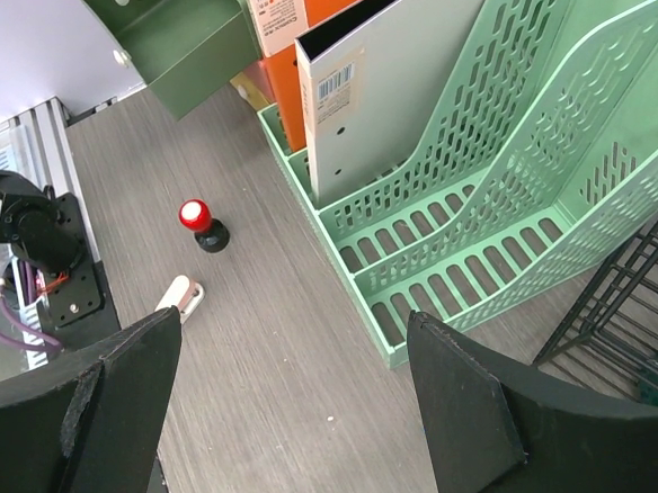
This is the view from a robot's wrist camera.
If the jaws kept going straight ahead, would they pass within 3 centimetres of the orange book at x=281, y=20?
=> yes
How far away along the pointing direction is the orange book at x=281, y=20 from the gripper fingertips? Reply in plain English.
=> Measured along the approach axis, the fingertips are short of the orange book at x=281, y=20 by 28.2 centimetres.
